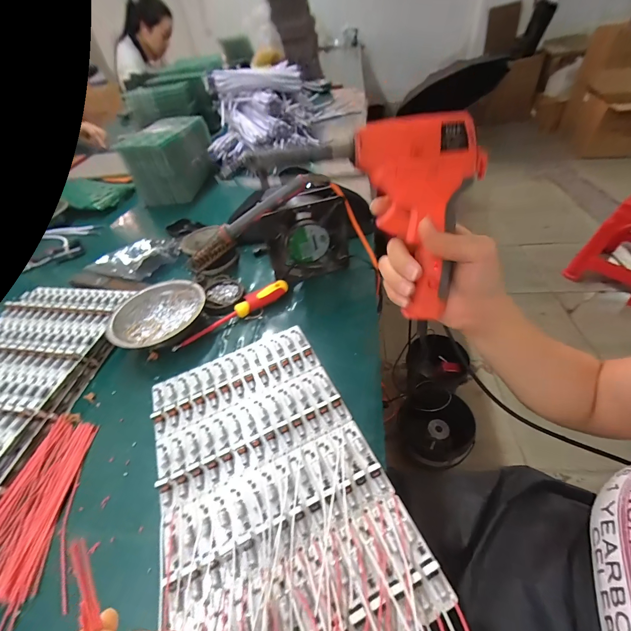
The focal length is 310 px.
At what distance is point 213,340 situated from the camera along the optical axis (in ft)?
1.369

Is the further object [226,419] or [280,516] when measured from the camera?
[226,419]

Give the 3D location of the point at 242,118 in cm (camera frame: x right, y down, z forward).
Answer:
(-24.5, -66.0, 102.8)

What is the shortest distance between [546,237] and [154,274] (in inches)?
66.92

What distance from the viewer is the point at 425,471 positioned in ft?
2.926

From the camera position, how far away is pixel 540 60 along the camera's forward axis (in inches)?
51.32

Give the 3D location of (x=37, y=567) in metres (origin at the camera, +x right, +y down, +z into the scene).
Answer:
(-0.232, 0.210, 0.256)

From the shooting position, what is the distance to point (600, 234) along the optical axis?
1142mm

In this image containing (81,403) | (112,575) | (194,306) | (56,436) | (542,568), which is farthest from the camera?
(194,306)

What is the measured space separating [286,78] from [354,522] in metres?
1.243

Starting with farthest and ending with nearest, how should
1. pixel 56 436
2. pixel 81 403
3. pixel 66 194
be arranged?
1. pixel 66 194
2. pixel 81 403
3. pixel 56 436

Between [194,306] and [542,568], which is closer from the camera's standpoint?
[542,568]

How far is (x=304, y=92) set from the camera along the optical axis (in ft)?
4.168

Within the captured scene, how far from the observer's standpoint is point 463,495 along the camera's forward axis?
37.1 cm

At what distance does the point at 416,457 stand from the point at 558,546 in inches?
25.93

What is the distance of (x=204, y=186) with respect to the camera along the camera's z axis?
92.4 cm

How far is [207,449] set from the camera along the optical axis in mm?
311

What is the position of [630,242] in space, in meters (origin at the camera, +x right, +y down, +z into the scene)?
(1.315, -0.304, 1.282)

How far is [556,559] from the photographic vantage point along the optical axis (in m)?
0.279

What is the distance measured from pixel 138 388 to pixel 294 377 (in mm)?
194

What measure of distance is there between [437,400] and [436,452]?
5.89 inches

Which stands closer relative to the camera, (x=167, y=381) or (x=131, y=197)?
(x=167, y=381)

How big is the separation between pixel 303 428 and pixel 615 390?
310 mm
